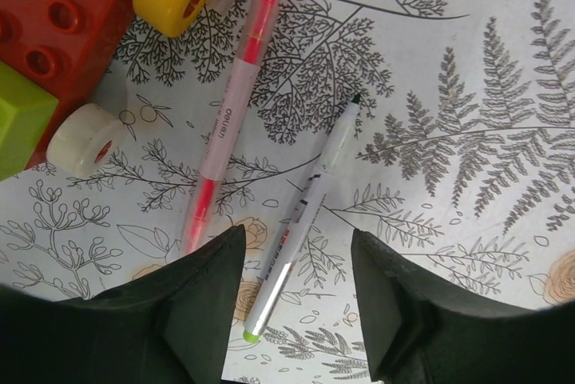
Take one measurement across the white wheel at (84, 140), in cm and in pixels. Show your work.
Physical span: about 2.6 cm
Edge pixels: (64, 170), (106, 110)
Apparent span = sqrt((106 - 64)^2 + (170 - 110)^2) = 73 px
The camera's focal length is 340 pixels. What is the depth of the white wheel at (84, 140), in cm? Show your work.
Depth = focal length * physical span / apparent span = 340 * 2.6 / 73 = 12.1 cm
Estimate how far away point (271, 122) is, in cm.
14.1
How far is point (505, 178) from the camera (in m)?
0.153
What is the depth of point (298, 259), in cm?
16.8
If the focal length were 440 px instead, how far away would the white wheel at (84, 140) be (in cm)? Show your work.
Depth = focal length * physical span / apparent span = 440 * 2.6 / 73 = 15.7 cm
